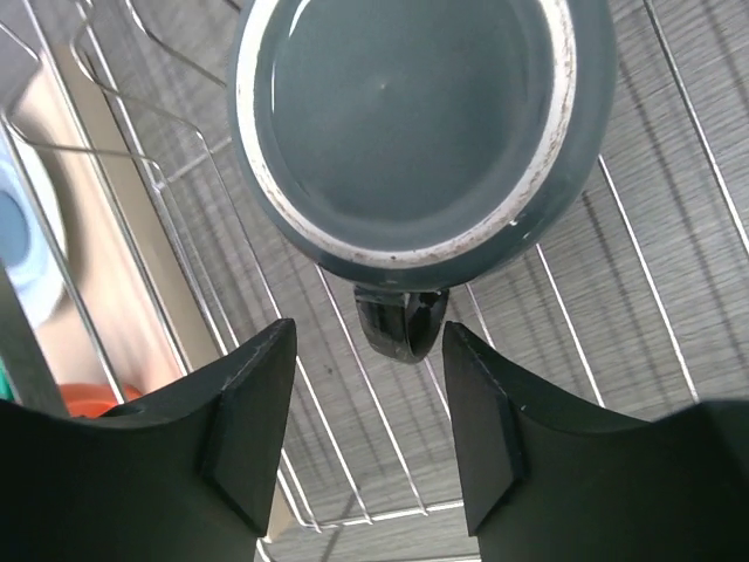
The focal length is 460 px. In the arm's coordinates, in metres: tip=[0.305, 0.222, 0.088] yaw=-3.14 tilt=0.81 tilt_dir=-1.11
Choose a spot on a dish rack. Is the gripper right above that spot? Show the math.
Dish rack: at (623, 309)
Going straight down, the gripper lands at: (435, 296)
Offset right in the image ≈ 0.079 m
Offset up in the image ≈ 0.001 m
Image right, in the arm's axes = (cos(yaw), sin(yaw)) = (cos(-3.14), sin(-3.14)) = (-1.000, -0.002)
Image up, in the arm's axes = (-sin(yaw), cos(yaw)) = (0.002, -1.000)
Move = offset right · image right + offset up · image up = 0.079 · (-1.000, -0.002) + 0.001 · (0.002, -1.000) = (-0.079, -0.001) m
Target = tip + move = (0.305, 0.222) + (-0.079, -0.001) = (0.226, 0.221) m
Length of the move = √((-0.079)² + (-0.001)²) = 0.079 m
Lined up (within 0.02 m)? 0.079 ≥ 0.02, so no
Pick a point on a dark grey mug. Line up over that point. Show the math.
Dark grey mug: at (417, 135)
Going straight down, the gripper lands at: (435, 296)
Offset right in the image ≈ 0.030 m (measured in the arm's xy plane; from this camera angle, the point appears left of the landing spot)
Offset up in the image ≈ 0.056 m
Image right, in the arm's axes = (cos(yaw), sin(yaw)) = (cos(-3.14), sin(-3.14)) = (-1.000, -0.002)
Image up, in the arm's axes = (-sin(yaw), cos(yaw)) = (0.002, -1.000)
Move = offset right · image right + offset up · image up = 0.030 · (-1.000, -0.002) + 0.056 · (0.002, -1.000) = (-0.030, -0.056) m
Target = tip + move = (0.305, 0.222) + (-0.030, -0.056) = (0.275, 0.166) m
Length of the move = √((-0.030)² + (-0.056)²) = 0.064 m
Lined up already (within 0.02 m)? 0.064 ≥ 0.02, so no
